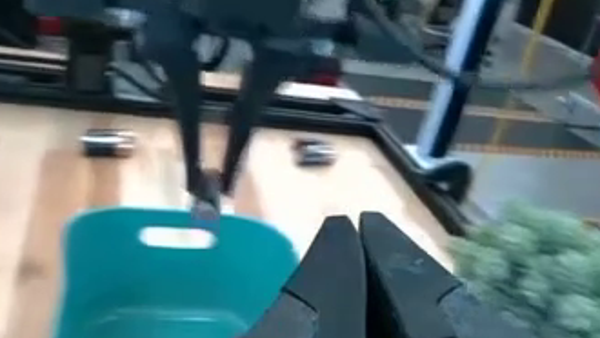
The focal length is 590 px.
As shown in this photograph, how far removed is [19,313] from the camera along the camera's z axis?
38.9 cm

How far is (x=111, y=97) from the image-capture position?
2.223 ft

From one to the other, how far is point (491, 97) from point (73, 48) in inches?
147.50

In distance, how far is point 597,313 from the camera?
33.4 centimetres

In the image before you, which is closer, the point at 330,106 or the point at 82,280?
the point at 82,280

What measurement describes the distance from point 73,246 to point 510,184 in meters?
2.828

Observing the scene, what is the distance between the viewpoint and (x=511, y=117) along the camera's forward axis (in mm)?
3876

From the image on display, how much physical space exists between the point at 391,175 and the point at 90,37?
15.12 inches

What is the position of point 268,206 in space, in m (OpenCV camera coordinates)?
(-0.032, 0.036, 0.583)

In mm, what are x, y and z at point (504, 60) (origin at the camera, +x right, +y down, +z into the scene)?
(1503, -799, 4341)

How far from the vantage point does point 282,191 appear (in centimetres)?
61.5

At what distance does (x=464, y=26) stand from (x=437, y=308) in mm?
2694

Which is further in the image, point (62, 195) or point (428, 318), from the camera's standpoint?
point (62, 195)

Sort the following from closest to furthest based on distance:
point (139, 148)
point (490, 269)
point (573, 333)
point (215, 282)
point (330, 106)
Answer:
point (573, 333)
point (490, 269)
point (215, 282)
point (139, 148)
point (330, 106)

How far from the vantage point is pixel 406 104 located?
3.587 meters

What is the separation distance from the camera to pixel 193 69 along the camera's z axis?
0.908 ft

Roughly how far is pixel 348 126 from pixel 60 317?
520 mm

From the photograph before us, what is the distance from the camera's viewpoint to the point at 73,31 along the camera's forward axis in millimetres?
639

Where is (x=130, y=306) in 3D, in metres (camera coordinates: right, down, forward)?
(-0.116, 0.093, 0.403)

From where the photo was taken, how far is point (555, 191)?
297.0 cm

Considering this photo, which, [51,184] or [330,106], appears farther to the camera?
[330,106]

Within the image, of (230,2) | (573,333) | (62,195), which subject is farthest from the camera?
(62,195)

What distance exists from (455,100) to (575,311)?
8.246 ft
